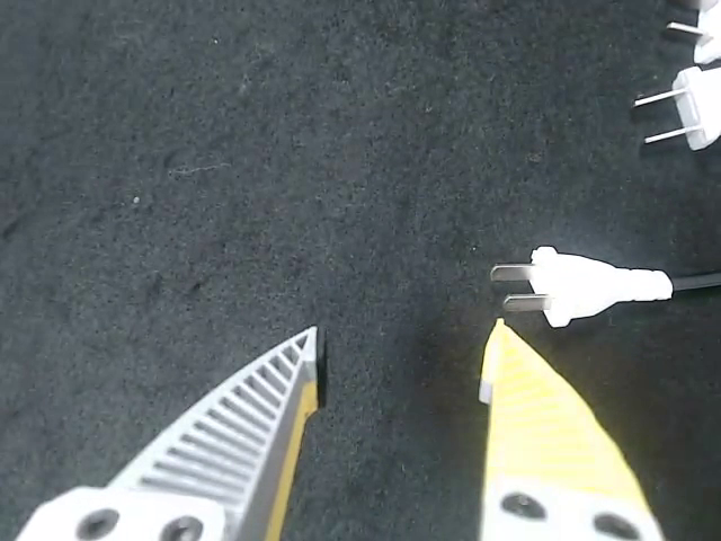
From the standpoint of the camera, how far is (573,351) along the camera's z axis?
6.31 inches

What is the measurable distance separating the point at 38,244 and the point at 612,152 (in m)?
0.191

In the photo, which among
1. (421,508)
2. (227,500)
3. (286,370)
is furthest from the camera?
(421,508)

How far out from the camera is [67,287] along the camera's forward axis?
17.2 centimetres

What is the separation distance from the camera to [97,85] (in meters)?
0.177

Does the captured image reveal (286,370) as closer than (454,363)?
Yes

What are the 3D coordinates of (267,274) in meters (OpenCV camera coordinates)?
(-0.027, 0.003, 0.168)

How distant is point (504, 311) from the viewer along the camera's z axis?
16.3 centimetres

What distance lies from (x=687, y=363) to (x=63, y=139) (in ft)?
0.708

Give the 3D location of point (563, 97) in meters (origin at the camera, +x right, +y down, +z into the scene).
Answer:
(0.070, -0.054, 0.167)

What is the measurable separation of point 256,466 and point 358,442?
0.084 m

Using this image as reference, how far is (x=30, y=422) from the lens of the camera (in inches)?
6.62

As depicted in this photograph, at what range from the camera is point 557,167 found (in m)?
0.166

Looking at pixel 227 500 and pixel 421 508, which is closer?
pixel 227 500

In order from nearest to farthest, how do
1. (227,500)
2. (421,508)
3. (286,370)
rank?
(227,500) → (286,370) → (421,508)

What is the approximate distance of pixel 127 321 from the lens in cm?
16.9

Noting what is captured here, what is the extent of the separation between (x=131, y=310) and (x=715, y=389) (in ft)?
0.611

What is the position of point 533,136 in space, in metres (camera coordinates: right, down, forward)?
(0.060, -0.041, 0.167)

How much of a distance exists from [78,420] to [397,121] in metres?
0.143

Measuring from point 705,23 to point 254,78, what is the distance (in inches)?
5.76

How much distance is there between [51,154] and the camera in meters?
0.176

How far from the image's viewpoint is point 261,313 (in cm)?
16.7
